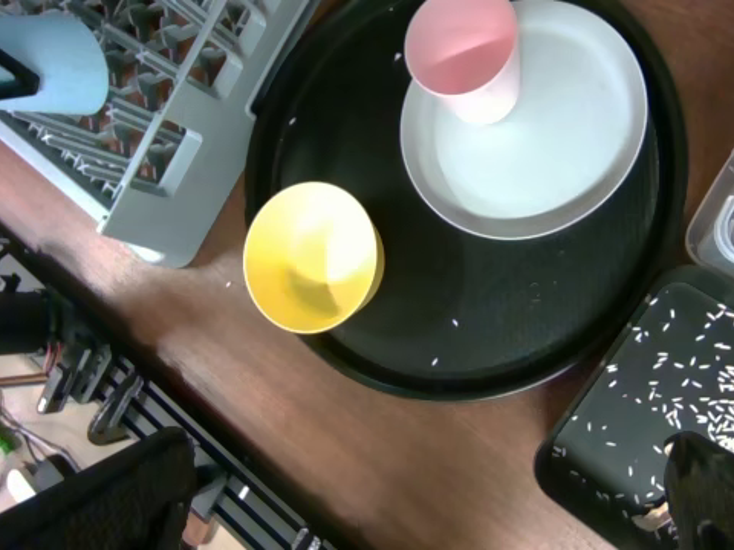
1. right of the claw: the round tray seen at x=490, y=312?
Yes.
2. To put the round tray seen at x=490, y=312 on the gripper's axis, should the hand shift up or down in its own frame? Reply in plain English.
The gripper should go down.
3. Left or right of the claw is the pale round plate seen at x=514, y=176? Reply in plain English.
It's right for the pale round plate.
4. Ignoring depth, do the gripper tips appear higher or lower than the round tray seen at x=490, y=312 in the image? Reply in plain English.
The gripper tips are lower in the image.
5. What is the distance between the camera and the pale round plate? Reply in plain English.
397 mm, roughly.
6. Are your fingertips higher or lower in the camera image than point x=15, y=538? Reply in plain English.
The fingertips are higher in the camera image.
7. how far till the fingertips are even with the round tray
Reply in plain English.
278 mm in the pointing direction.
